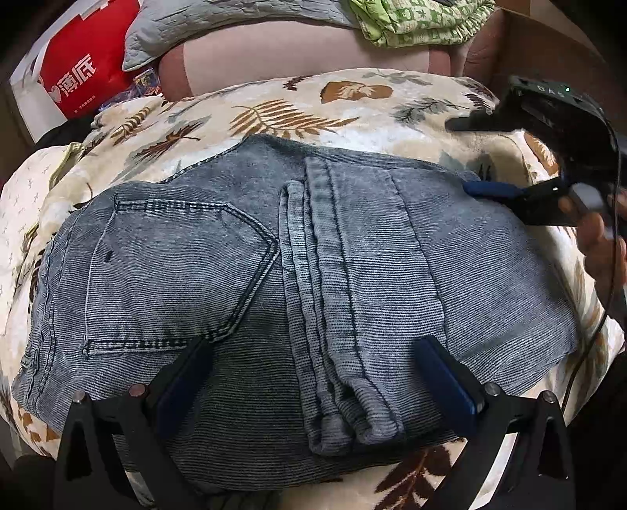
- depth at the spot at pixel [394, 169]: 16.5 cm
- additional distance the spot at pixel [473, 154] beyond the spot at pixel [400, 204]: 6.4 cm
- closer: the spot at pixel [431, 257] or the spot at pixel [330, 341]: the spot at pixel [330, 341]
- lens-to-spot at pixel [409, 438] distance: 7.9 cm
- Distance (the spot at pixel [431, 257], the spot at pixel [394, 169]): 7.9 cm
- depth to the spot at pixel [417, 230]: 13.6 cm
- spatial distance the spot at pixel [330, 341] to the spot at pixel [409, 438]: 5.9 cm
